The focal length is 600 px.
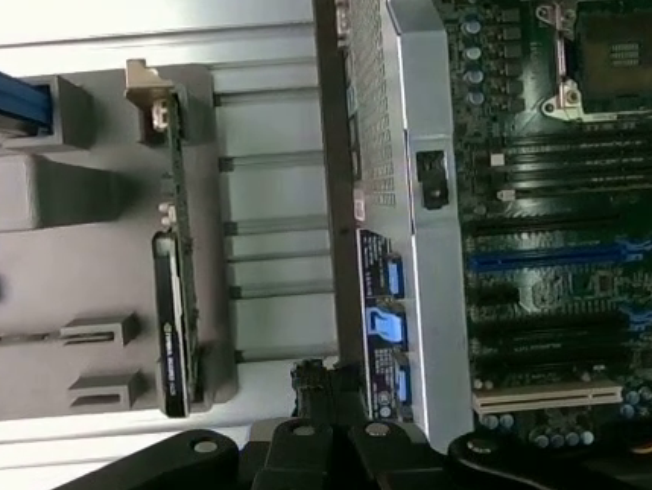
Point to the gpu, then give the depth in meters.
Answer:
[172, 297], 0.289 meters

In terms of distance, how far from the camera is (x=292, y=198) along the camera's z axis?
0.369m

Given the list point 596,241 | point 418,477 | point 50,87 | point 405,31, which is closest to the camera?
point 418,477

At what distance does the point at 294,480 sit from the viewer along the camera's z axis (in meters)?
0.091

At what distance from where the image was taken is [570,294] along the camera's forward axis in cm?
36.7

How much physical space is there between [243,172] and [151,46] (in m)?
0.096

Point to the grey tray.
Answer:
[9,143]

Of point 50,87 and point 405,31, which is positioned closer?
point 405,31

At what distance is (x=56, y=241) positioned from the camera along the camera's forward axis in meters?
0.357

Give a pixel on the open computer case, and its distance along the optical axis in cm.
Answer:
(411, 143), 20.2 cm

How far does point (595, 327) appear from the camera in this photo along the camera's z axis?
369mm

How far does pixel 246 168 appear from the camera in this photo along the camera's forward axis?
366 millimetres

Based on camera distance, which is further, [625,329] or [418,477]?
[625,329]

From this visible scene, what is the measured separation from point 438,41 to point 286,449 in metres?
0.148

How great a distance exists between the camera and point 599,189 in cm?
33.1

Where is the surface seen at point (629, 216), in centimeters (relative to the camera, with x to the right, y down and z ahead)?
(18.1, -1.7, 36.5)

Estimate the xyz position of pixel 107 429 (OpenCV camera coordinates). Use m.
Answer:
(-0.138, 0.116, 0.375)

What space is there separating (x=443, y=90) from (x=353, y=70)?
121 millimetres

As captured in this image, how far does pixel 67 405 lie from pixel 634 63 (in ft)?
1.307

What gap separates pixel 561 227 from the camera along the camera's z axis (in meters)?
0.359

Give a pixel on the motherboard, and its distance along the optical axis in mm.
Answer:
(601, 189), 331 mm
